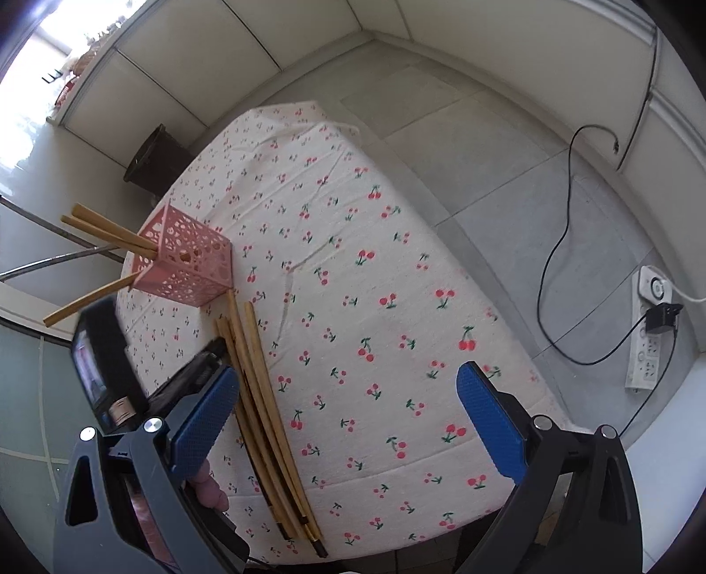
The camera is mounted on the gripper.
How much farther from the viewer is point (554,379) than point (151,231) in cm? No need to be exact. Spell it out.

Nine centimetres.

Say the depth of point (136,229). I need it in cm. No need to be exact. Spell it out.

Eighty centimetres.

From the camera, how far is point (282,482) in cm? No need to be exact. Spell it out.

Nineteen centimetres.

